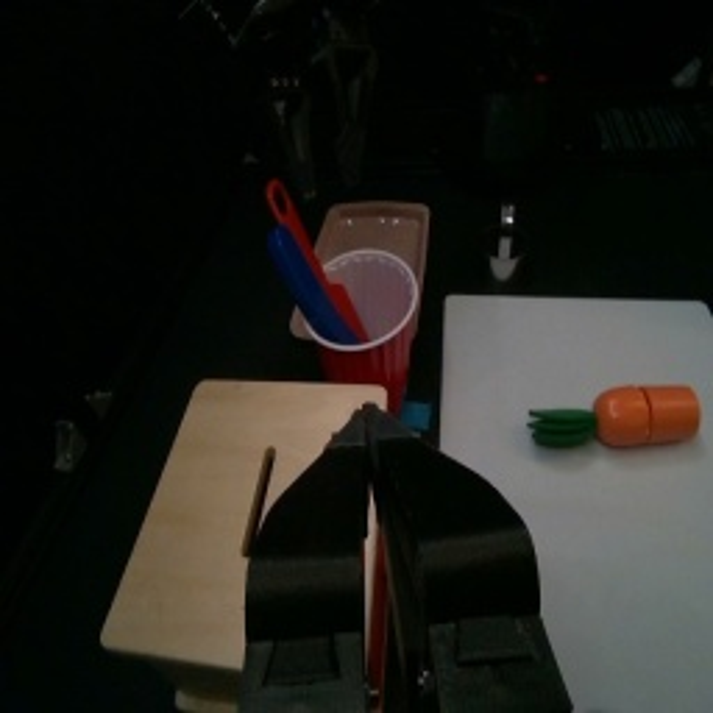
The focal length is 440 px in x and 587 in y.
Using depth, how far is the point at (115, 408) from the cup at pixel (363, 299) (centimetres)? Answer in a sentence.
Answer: The estimated distance from the cup at pixel (363, 299) to the point at (115, 408) is 27.8 centimetres.
